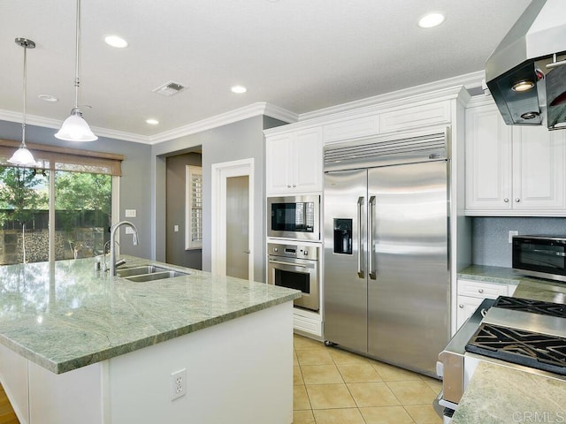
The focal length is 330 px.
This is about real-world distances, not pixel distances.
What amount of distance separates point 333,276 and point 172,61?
95.4 inches

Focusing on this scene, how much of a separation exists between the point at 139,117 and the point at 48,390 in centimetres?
362

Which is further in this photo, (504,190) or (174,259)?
(174,259)

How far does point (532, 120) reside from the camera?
5.11 ft

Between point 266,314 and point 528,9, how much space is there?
5.65 ft

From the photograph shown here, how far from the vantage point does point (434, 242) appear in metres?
2.58

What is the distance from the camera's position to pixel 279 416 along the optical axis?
187cm

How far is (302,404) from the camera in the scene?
7.68 feet

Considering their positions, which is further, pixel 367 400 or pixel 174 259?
pixel 174 259

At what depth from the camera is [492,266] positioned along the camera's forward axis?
9.59 feet

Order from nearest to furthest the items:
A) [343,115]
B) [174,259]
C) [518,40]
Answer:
1. [518,40]
2. [343,115]
3. [174,259]

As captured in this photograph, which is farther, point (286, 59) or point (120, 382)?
point (286, 59)

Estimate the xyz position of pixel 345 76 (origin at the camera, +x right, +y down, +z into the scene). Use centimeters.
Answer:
(58, -126, 304)

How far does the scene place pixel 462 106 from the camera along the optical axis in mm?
2670

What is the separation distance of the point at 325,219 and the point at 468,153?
4.50 ft

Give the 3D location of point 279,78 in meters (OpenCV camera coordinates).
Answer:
(-0.04, -1.27, 3.09)

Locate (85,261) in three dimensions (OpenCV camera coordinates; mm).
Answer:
(-1873, 474, 3100)

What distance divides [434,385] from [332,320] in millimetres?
999

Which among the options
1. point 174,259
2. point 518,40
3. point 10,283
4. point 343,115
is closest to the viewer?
point 518,40

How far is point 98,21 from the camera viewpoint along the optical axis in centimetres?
217

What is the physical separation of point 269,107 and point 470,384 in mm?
3499

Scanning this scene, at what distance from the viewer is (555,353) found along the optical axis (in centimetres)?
97

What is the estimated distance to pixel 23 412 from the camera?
195 cm
